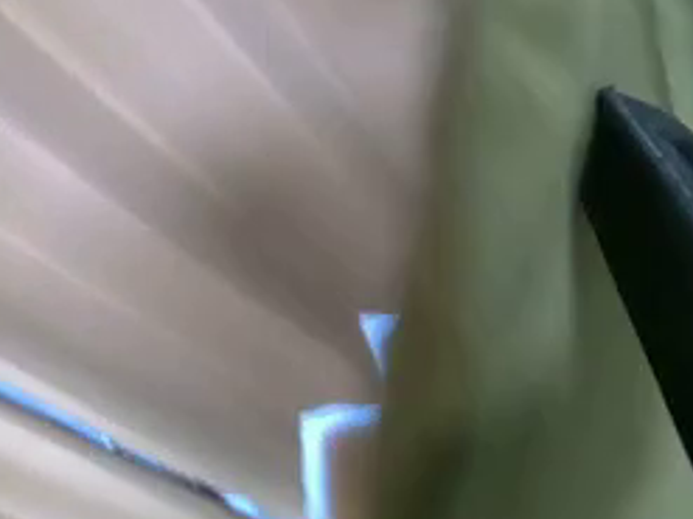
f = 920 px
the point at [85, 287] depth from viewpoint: 779 mm.
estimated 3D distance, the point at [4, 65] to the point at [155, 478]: 495 mm.
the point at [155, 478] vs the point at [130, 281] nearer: The point at [130, 281].
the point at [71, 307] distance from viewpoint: 776 mm.
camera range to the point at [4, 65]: 627 mm.
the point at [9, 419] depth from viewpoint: 762 mm.
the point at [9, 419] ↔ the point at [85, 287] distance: 130 mm.
